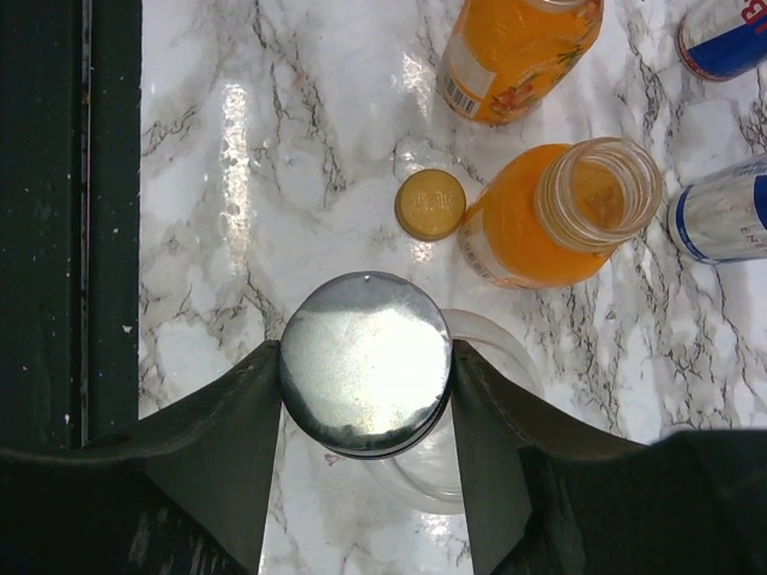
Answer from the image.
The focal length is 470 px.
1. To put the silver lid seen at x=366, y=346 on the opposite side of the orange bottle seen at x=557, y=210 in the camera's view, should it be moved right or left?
right
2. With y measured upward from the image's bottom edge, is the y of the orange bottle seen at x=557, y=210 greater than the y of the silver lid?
yes
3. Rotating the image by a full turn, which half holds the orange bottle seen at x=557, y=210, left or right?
right
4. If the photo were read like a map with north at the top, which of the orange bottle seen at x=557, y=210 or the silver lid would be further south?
the silver lid
